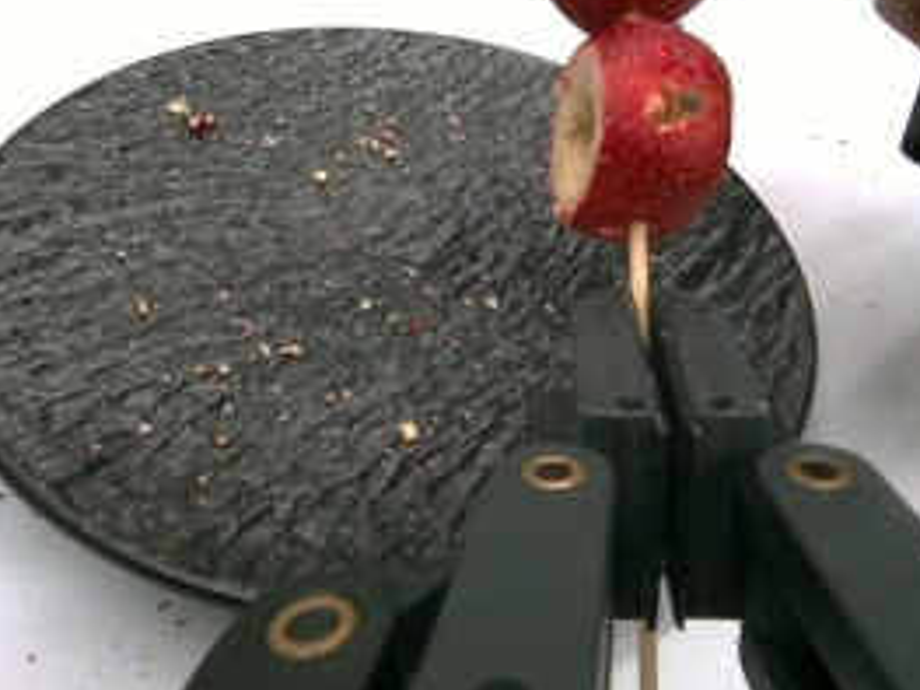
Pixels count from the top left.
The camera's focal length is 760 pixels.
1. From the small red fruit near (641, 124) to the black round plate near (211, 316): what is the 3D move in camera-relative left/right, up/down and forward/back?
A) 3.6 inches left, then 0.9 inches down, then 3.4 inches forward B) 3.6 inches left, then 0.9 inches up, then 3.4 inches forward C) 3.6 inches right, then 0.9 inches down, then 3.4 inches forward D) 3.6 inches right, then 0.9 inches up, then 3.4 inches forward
A
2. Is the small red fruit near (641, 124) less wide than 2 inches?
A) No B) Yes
B
